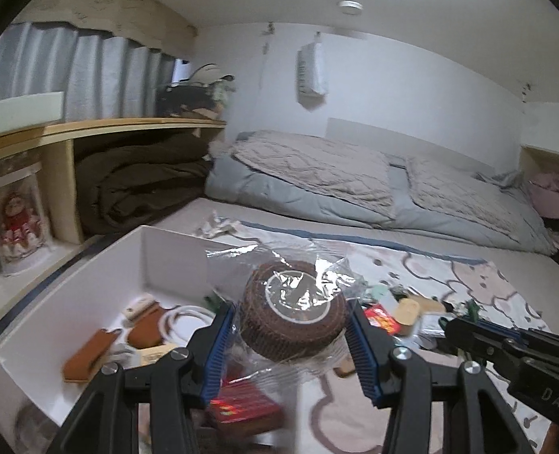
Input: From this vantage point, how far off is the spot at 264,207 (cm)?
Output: 92.7
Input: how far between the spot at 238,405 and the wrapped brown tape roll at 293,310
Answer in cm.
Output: 14.0
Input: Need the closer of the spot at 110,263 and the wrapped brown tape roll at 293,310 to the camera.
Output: wrapped brown tape roll at 293,310
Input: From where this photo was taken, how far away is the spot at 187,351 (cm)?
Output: 7.4
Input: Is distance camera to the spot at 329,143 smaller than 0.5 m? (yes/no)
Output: No.
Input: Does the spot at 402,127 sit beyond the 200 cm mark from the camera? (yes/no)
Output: No.
